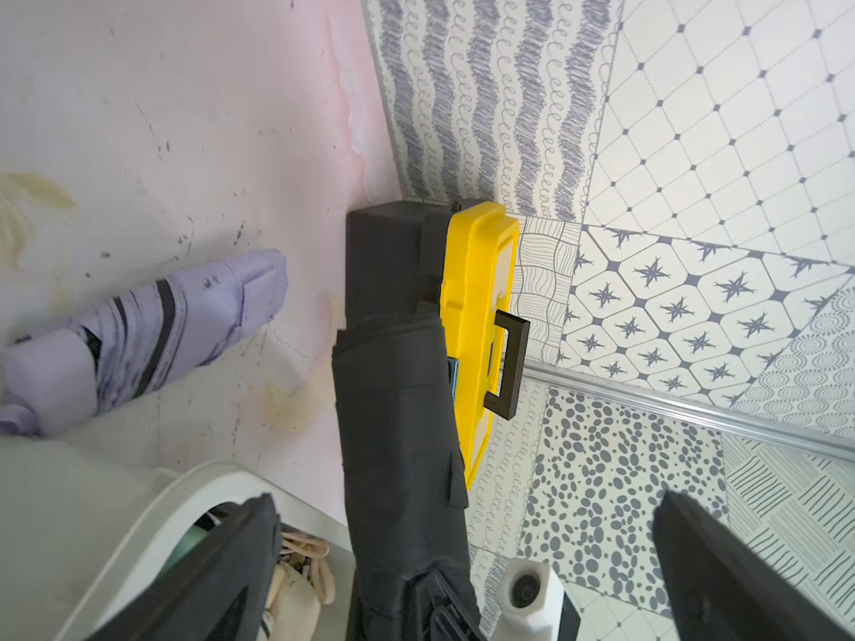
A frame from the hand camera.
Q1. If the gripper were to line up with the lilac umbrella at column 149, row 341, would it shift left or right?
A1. left

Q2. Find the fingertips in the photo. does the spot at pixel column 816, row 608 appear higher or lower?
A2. lower

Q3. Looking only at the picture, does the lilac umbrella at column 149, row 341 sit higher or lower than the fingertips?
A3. higher

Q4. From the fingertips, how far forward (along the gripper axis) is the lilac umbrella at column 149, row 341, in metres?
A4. about 0.131 metres

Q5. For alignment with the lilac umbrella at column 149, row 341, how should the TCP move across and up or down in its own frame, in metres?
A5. 0.181 metres to the left, 0.040 metres down

